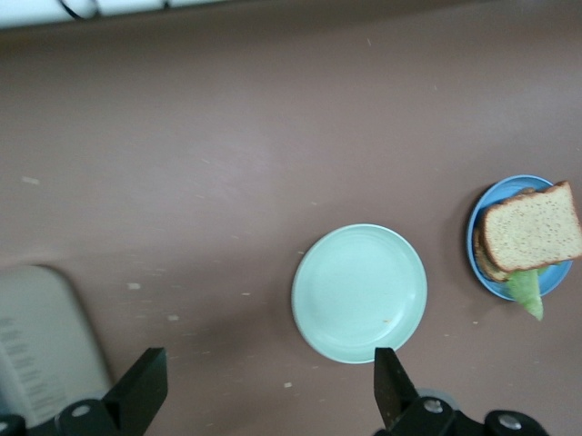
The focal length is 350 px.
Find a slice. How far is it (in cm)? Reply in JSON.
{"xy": [532, 231], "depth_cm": 51.2}
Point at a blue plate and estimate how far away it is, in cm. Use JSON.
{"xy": [506, 188], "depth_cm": 56.0}
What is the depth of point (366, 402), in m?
0.53
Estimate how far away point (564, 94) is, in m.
0.58
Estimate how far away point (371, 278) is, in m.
0.52
